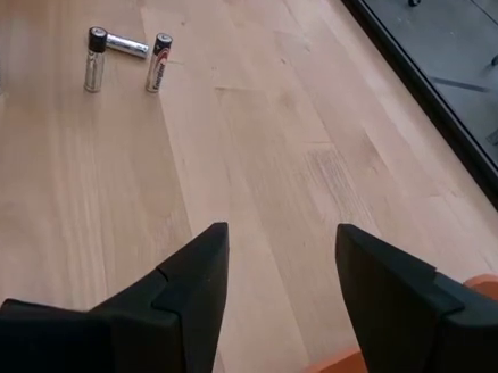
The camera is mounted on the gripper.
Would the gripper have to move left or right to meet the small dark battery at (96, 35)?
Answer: left
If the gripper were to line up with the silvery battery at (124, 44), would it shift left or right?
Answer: left
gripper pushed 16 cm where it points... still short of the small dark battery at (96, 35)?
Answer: no
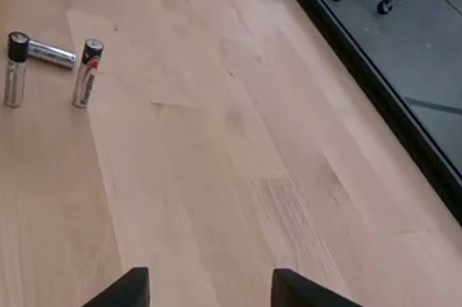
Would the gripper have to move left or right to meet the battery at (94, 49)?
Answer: left
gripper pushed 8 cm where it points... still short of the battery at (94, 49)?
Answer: yes
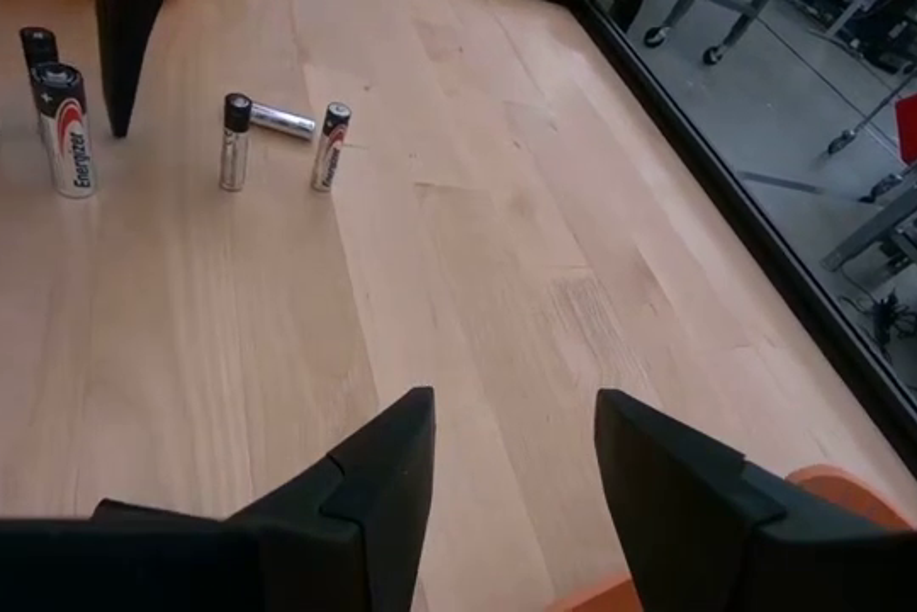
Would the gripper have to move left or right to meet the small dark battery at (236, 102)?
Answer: left
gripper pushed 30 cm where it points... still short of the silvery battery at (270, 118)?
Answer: no
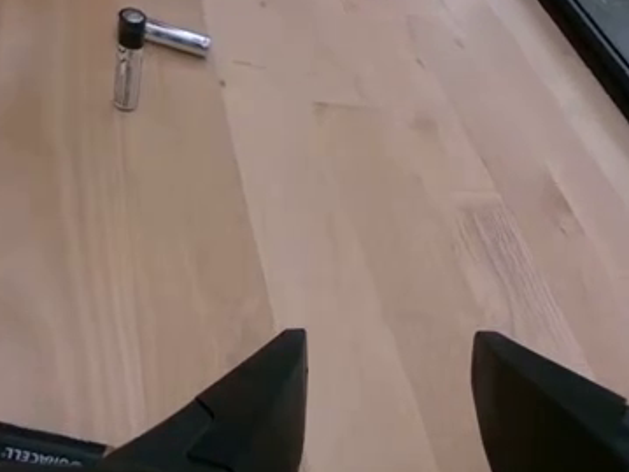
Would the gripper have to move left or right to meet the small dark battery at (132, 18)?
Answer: left
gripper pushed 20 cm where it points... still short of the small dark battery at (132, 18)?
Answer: no
